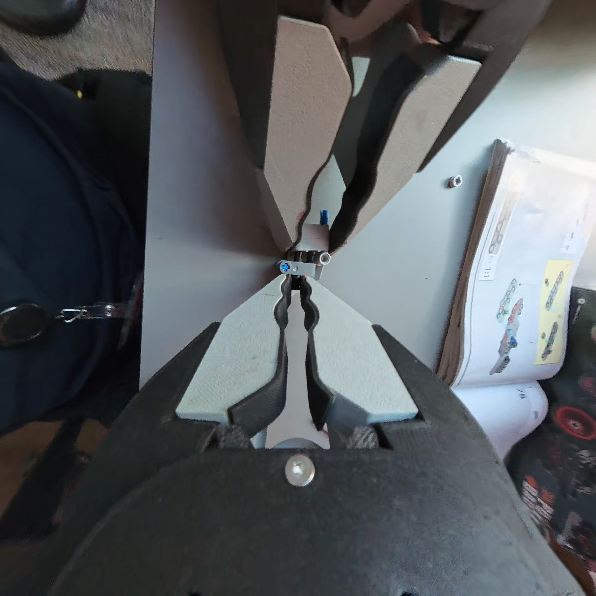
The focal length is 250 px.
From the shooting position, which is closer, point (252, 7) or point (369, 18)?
point (252, 7)

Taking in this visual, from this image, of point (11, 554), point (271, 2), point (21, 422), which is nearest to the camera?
point (271, 2)

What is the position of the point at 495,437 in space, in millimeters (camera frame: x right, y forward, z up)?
(198, 250, -140)

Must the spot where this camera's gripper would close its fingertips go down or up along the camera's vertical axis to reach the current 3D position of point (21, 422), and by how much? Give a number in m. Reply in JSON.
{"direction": "down", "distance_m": 0.115}

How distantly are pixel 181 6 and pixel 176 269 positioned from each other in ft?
0.403

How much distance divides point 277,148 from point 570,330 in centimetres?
31.0

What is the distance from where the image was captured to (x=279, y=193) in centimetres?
10.2

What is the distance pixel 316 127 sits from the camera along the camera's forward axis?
0.084m

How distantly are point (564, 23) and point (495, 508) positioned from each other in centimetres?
28.5

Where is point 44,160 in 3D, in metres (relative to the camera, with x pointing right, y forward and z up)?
(-0.185, 0.182, 0.100)

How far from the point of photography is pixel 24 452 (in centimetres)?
89.6

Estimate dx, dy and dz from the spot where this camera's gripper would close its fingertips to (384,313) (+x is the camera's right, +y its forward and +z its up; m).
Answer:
(0.066, 0.038, -0.026)

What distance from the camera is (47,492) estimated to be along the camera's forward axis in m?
0.333

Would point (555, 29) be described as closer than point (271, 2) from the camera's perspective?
No

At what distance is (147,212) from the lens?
0.438 feet

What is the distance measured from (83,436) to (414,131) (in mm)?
1334

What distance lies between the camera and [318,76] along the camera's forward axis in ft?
0.237

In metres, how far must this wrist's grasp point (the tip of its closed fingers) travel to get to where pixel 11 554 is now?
0.394

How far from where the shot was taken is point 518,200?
7.16 inches

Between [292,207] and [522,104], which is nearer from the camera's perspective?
[292,207]

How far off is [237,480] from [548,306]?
0.961ft

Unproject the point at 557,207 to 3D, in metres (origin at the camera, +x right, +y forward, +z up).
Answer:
(0.207, 0.199, 0.072)

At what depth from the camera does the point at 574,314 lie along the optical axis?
9.04 inches

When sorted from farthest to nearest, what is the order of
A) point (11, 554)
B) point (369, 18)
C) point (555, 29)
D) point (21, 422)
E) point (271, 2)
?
point (11, 554)
point (21, 422)
point (555, 29)
point (369, 18)
point (271, 2)

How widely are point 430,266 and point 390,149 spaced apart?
0.117m

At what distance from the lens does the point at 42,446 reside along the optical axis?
2.990 ft

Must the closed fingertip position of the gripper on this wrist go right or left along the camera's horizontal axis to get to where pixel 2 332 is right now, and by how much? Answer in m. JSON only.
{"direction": "left", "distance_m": 0.182}
